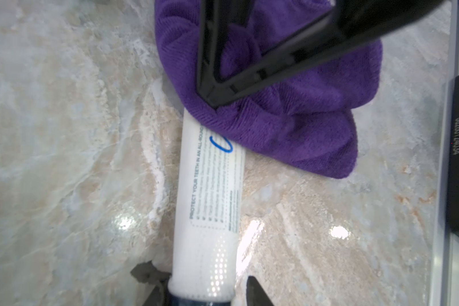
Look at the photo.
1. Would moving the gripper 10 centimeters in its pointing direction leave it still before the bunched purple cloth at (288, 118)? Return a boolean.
False
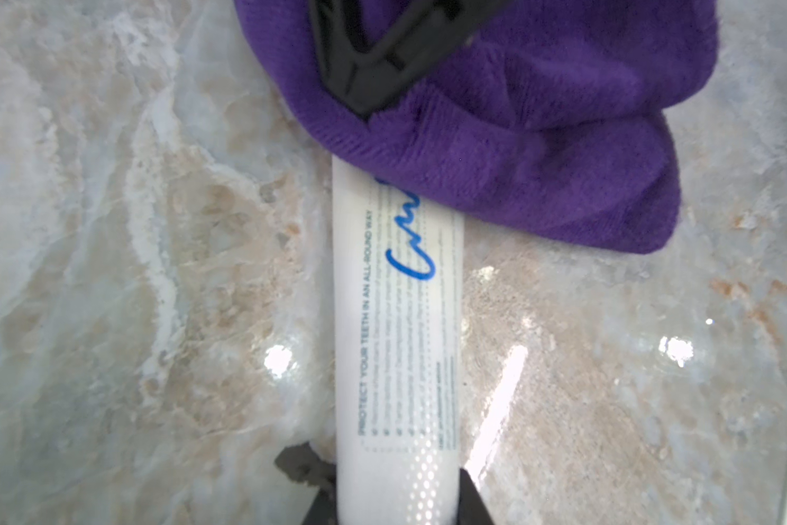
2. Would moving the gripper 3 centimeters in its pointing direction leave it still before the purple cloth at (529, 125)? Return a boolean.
True
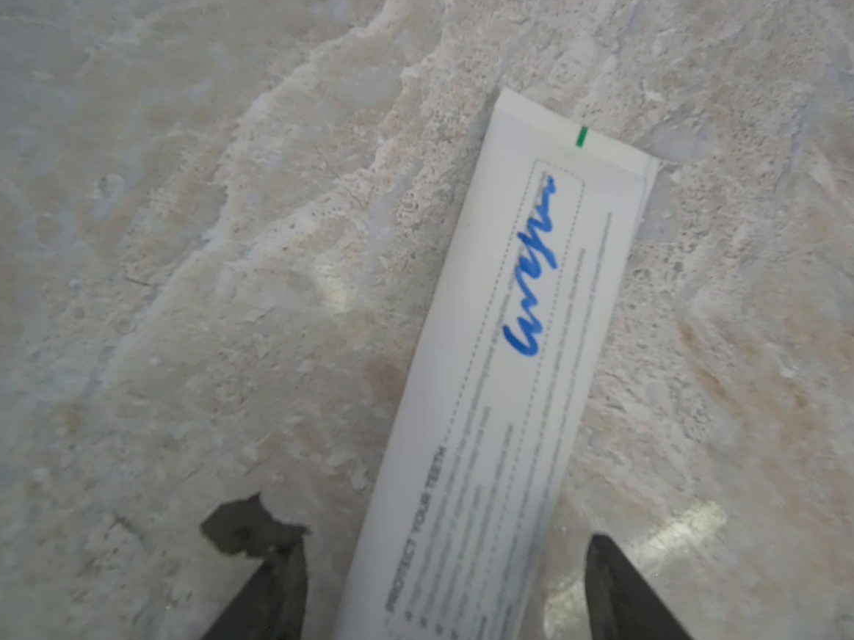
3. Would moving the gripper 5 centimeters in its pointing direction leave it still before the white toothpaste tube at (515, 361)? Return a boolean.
False
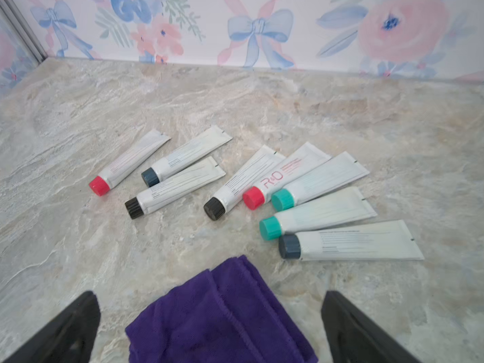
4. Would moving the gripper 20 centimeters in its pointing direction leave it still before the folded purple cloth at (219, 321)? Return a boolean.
False
